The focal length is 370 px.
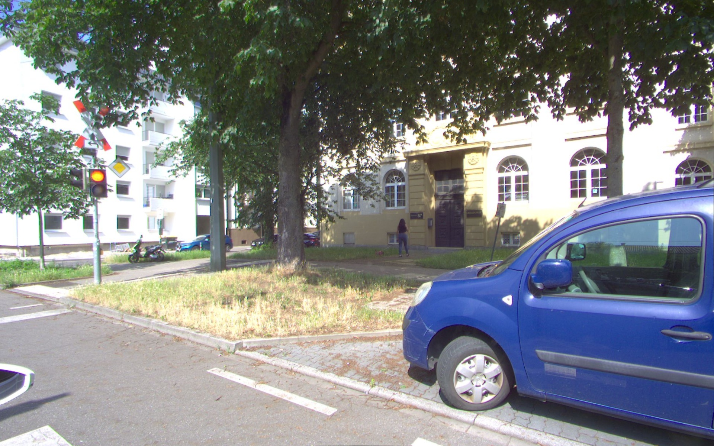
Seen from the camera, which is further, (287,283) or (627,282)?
(287,283)

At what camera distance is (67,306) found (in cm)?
731

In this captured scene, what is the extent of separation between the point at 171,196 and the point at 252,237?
28.6 ft

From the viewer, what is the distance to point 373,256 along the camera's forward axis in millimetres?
16283

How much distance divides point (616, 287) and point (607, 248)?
1506 millimetres

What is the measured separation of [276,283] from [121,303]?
310 centimetres

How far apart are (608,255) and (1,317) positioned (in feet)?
29.4

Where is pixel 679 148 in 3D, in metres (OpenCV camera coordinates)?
(17.31, -4.18, 19.59)

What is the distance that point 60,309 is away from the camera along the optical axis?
274 inches

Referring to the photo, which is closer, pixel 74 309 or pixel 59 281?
pixel 74 309

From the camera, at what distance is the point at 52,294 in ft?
28.4

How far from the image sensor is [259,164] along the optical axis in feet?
56.0

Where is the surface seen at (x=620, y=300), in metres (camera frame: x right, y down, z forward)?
(2.62, 0.68, 3.63)

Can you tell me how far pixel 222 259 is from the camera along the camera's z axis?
11917 millimetres

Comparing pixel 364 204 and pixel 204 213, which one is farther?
pixel 204 213

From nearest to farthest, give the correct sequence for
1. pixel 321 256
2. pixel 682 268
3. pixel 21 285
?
pixel 682 268, pixel 21 285, pixel 321 256

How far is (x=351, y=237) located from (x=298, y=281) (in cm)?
1527

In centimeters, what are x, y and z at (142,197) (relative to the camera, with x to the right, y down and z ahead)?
(-1880, -271, 3190)

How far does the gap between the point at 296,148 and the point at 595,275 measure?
838 centimetres

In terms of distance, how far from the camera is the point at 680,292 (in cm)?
325

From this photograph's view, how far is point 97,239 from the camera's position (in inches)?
1134

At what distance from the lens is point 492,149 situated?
18.8 meters

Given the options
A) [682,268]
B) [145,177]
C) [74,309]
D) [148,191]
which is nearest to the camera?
[682,268]
